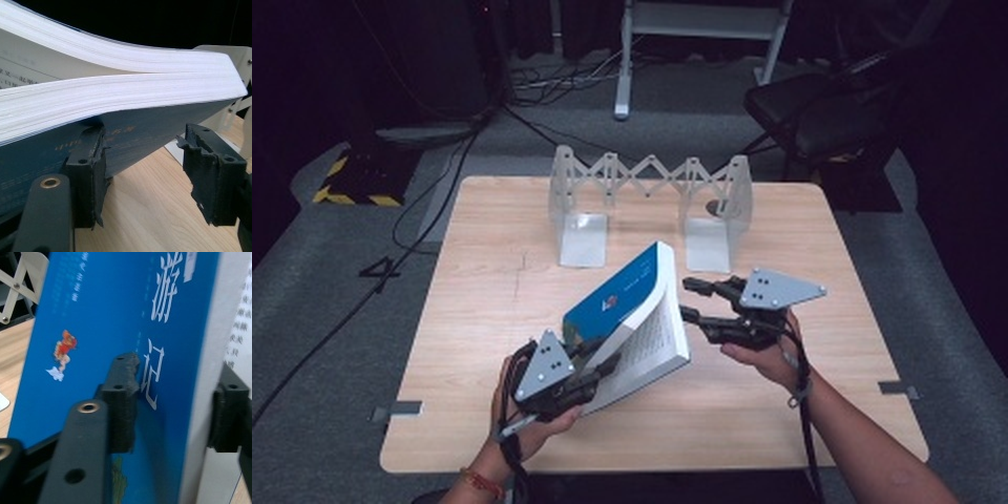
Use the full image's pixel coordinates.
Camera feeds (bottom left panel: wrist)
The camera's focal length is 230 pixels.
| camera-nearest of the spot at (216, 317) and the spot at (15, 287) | spot at (216, 317) |
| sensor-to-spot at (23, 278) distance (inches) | 16.2 |
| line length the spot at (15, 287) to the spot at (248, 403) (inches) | 17.1 |
